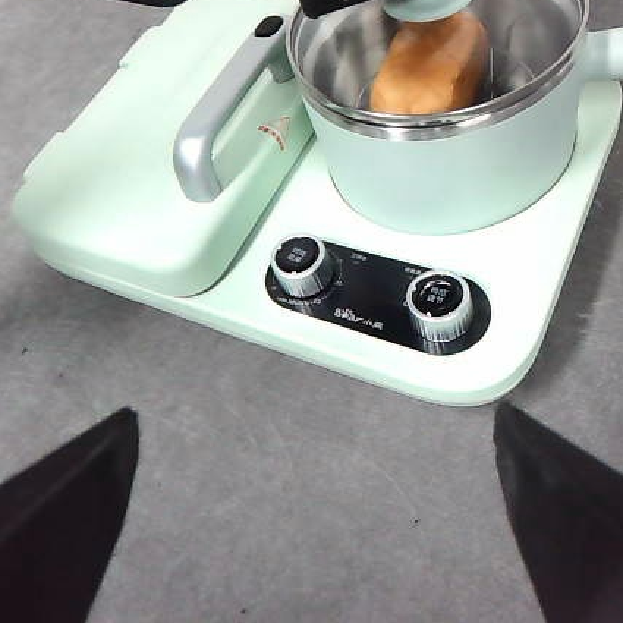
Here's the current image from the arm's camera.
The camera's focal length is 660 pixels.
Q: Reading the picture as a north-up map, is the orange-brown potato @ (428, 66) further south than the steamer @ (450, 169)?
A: no
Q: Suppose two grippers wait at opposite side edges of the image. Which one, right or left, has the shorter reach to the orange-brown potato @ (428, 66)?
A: right
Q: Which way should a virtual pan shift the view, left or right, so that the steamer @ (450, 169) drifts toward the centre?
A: right
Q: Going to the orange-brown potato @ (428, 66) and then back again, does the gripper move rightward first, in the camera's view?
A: yes
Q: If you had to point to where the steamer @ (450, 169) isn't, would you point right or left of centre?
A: left
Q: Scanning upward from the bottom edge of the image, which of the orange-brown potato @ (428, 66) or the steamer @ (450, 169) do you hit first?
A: the steamer
